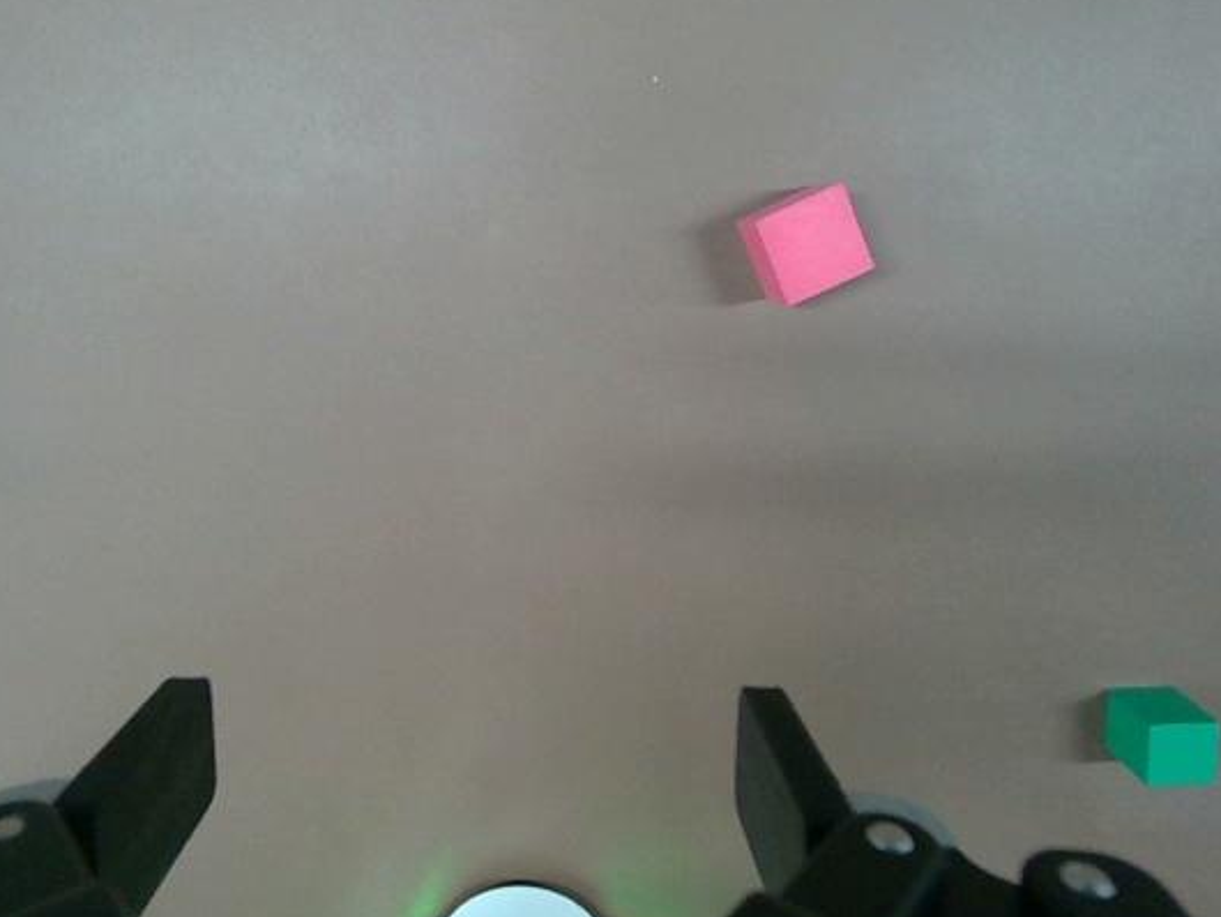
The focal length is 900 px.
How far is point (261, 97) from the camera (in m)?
0.61
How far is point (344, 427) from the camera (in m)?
0.66
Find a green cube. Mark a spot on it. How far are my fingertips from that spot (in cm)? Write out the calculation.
Where the fingertips would meet: pixel (476, 736), depth ≈ 16.4 cm
Green cube: pixel (1164, 731), depth ≈ 63.3 cm
Ahead = object depth - fingertip depth = 63.3 - 16.4 = 46.9 cm
Right of the fingertips ≈ 46.2 cm
Down from the fingertips ≈ 17.5 cm
Total distance = √(ahead² + right² + down²) = √(46.9² + 46.2² + 17.5²) = 68.1 cm
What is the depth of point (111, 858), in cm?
11.7
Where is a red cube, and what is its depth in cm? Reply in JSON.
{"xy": [807, 245], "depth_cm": 56.3}
